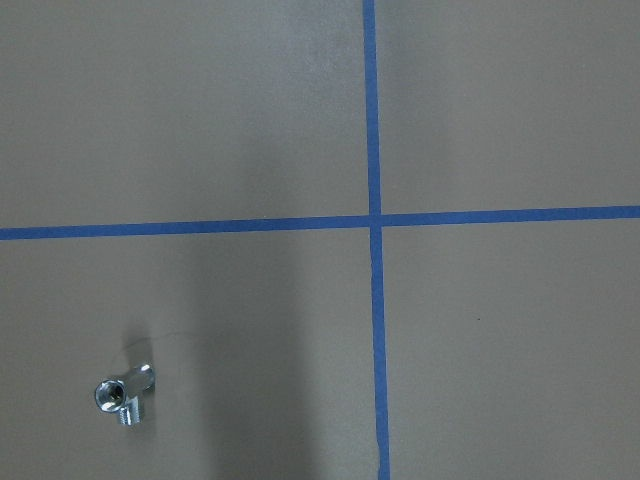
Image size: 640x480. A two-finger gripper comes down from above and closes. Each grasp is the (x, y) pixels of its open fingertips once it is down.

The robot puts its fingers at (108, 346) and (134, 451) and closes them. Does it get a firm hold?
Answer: Yes

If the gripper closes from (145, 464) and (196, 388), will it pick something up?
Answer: No

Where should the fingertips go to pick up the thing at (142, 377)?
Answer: [[102, 433], [152, 358]]

